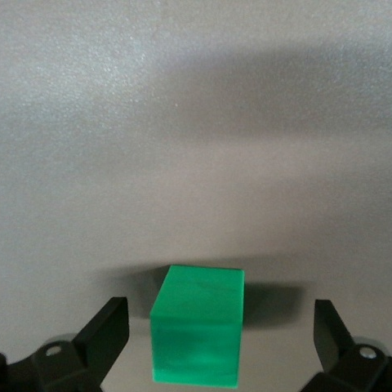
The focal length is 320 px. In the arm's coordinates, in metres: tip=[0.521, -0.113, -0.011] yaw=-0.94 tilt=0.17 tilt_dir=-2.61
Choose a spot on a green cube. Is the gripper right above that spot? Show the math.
Green cube: at (199, 323)
Going straight down, the gripper lands at: (221, 319)
Error right in the picture ≈ -0.004 m
Error up in the picture ≈ 0.028 m
Picture right, in the arm's axes = (cos(yaw), sin(yaw)) = (cos(-0.94), sin(-0.94)) = (0.590, -0.808)
Picture up, in the arm's axes = (-sin(yaw), cos(yaw)) = (0.808, 0.590)
Move = error right * picture right + error up * picture up = -0.004 * (0.590, -0.808) + 0.028 * (0.808, 0.590) = (0.020, 0.020) m
Target = tip + move = (0.521, -0.113) + (0.020, 0.020) = (0.541, -0.093) m
Length of the move = sqrt(0.020^2 + 0.020^2) = 0.028 m
Lined up (within 0.02 m)? 0.028 >= 0.02, so no
